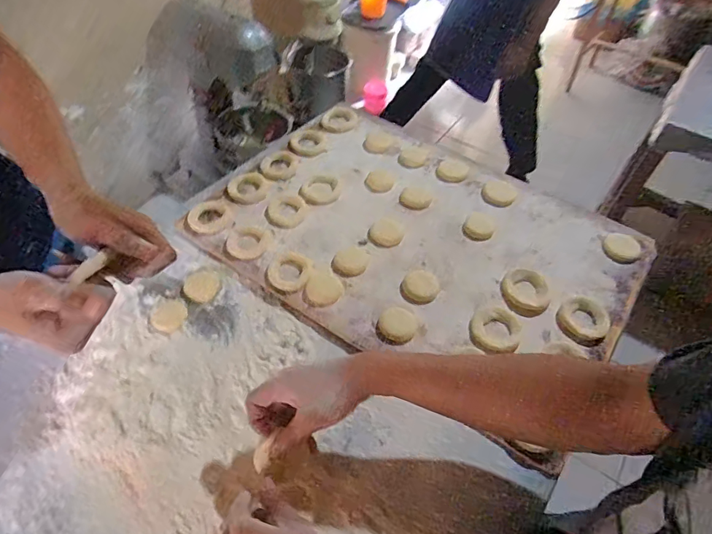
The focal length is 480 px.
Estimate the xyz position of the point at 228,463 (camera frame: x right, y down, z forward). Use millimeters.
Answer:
(-137, 210, 515)

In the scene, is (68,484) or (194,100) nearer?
(68,484)

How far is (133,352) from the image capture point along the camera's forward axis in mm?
590

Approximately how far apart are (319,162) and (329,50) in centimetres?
131.7

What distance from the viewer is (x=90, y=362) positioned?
0.577 meters

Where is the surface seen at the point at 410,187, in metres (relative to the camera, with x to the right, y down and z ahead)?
(0.090, -0.132, 0.797)

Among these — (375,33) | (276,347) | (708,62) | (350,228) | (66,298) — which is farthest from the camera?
(375,33)

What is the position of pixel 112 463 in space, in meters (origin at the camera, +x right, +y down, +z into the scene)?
(-0.254, 0.204, 0.499)

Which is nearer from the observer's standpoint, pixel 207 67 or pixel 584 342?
pixel 584 342

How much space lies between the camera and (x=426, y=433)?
54.0 centimetres

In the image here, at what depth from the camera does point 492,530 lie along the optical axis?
0.487 metres

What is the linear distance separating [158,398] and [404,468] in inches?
11.37

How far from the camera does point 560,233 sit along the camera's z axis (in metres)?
0.748

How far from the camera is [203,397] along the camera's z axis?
0.558m

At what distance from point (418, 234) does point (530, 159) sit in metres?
1.825

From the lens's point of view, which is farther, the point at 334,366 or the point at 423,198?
the point at 423,198

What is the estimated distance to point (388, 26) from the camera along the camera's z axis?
2.598 m

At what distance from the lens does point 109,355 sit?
0.584 m

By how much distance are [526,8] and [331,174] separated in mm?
1395

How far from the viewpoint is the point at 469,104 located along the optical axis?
7.167ft

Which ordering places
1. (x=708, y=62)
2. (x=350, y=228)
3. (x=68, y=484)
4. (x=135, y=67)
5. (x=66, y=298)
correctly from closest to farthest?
(x=66, y=298), (x=68, y=484), (x=350, y=228), (x=708, y=62), (x=135, y=67)

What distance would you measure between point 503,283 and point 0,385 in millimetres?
643

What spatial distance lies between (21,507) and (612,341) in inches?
27.30
